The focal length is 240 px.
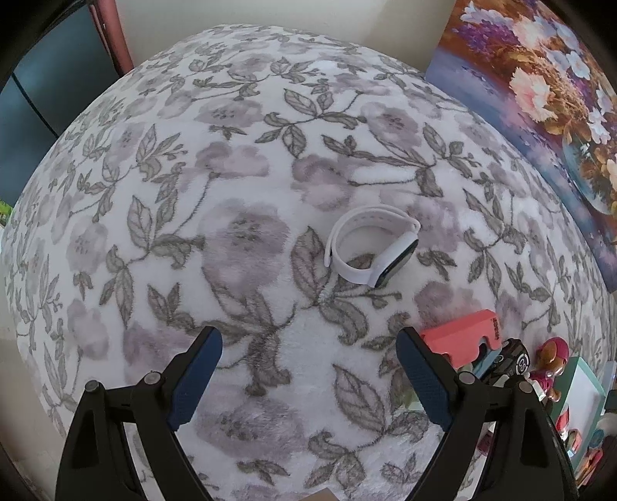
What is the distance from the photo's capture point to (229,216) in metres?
0.161

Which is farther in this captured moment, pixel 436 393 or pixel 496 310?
pixel 496 310

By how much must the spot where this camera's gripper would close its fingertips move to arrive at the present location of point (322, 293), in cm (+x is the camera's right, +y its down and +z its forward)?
(1.0, -1.6, 1.9)

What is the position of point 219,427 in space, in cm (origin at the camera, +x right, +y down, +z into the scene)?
(-5.8, 10.7, 12.1)

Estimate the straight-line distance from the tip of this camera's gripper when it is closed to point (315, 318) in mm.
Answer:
16

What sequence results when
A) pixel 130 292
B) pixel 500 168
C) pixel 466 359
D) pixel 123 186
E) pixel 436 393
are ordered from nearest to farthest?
pixel 436 393 → pixel 466 359 → pixel 130 292 → pixel 123 186 → pixel 500 168

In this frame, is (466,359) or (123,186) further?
(123,186)

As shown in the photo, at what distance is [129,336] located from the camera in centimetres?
13.3

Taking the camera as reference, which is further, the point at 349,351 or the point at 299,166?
the point at 299,166

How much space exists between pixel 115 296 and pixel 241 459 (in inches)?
5.99

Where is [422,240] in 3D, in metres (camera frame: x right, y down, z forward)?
(0.087, -0.018, 0.164)

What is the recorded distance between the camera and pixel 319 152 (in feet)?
0.598

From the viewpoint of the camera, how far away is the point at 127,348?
130 millimetres

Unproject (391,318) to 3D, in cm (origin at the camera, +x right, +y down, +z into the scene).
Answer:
(5.6, 3.6, 14.8)

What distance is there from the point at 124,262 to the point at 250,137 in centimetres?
15.1

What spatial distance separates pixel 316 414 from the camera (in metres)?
0.128

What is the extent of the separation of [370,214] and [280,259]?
6.8cm

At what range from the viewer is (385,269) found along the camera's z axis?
12.7 cm

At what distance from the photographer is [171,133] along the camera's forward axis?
186mm

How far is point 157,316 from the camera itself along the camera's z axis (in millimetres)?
139

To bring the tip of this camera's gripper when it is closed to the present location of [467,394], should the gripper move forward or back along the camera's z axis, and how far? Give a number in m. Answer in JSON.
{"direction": "back", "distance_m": 0.073}

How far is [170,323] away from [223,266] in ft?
0.182

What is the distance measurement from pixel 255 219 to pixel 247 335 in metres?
0.078

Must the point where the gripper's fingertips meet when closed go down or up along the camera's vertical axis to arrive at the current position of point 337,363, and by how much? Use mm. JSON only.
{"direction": "down", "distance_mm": 27}

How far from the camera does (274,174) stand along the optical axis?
0.173 m

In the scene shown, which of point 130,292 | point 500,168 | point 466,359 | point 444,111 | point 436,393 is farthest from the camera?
point 444,111

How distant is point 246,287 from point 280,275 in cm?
2.4
